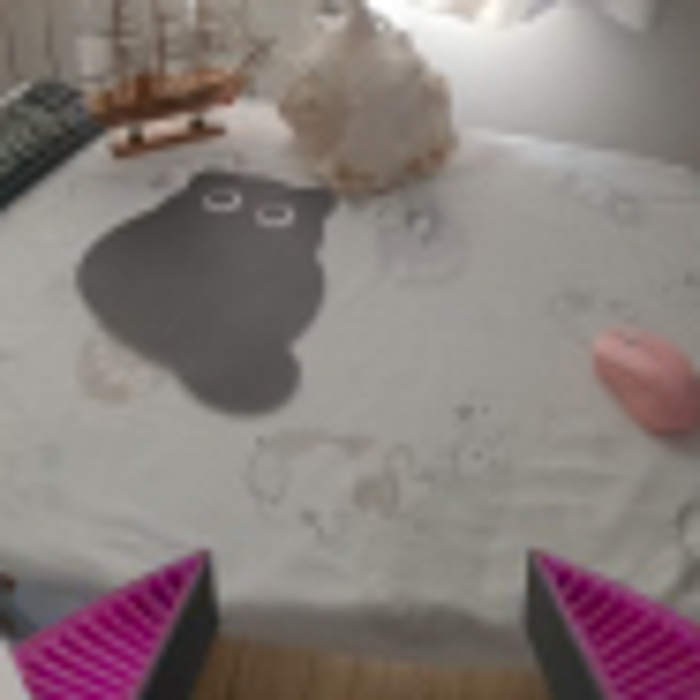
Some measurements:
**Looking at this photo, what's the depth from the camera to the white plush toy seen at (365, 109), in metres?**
Close to 0.612 m.

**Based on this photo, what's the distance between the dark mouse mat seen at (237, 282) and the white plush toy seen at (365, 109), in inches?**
The distance is about 8.6 in.

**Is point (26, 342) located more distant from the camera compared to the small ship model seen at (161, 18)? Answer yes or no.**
no

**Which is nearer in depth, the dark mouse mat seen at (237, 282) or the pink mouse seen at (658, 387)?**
The nearer one is the pink mouse.

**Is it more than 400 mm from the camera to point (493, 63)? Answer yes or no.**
yes

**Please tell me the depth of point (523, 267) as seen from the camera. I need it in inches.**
That's 23.2 in.

